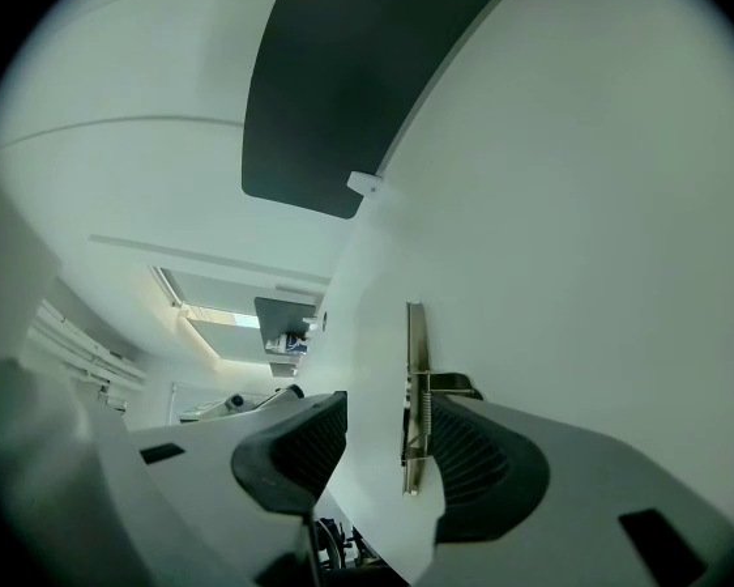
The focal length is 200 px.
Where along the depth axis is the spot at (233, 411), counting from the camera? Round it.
Somewhere near 0.23 meters.

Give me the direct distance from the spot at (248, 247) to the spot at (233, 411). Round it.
About 0.56 meters apart.

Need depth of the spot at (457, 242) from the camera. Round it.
Its depth is about 0.16 meters.

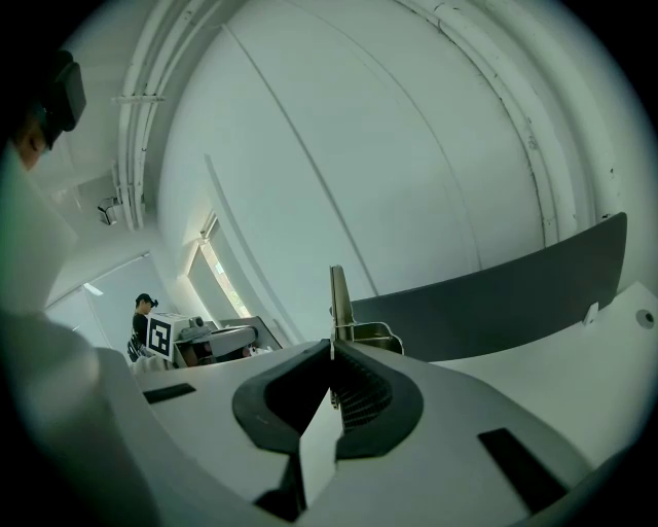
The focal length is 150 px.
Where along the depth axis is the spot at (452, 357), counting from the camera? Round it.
Somewhere near 0.30 meters.

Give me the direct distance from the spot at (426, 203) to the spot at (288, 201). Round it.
About 0.41 meters apart.

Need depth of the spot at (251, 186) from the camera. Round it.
Its depth is about 0.54 meters.

